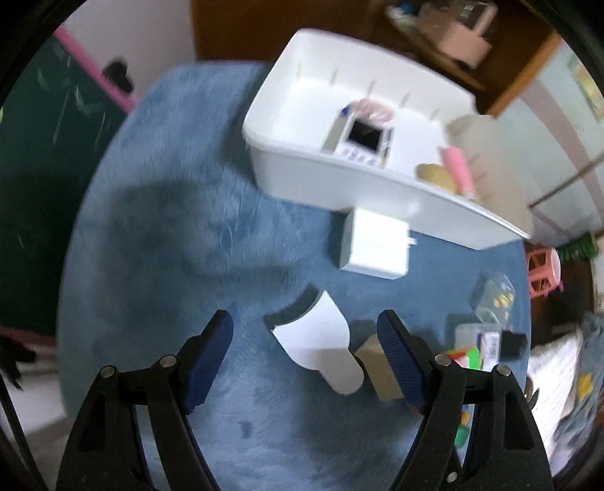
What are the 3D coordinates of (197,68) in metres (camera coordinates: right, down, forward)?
(-0.178, -0.312, 0.273)

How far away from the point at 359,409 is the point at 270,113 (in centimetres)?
29.1

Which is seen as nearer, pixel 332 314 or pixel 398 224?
pixel 332 314

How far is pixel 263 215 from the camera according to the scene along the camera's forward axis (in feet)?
0.691

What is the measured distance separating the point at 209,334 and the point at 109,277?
0.172 m

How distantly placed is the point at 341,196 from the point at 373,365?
0.461 feet

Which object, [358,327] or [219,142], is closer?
[358,327]

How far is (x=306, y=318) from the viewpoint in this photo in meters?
0.173

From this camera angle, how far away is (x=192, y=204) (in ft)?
0.669

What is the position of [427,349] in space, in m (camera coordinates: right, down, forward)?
(0.049, 0.038, 0.075)

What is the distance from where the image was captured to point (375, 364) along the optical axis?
0.548 feet

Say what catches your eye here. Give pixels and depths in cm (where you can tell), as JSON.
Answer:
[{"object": "tan disc", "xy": [434, 176], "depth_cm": 24.5}, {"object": "white bin", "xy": [302, 189], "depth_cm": 17.9}, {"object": "white charger block", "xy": [374, 244], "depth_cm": 18.9}, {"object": "pink stick", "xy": [459, 172], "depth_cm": 25.0}, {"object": "tan block", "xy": [378, 366], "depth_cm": 16.5}, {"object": "chalkboard", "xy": [45, 125]}]

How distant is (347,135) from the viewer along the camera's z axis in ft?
0.737

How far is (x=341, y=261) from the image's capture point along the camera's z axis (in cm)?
20.4

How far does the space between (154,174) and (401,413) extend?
35.7cm

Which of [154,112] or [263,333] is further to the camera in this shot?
[154,112]

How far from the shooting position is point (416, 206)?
0.542 ft

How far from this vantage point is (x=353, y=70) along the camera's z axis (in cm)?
24.7
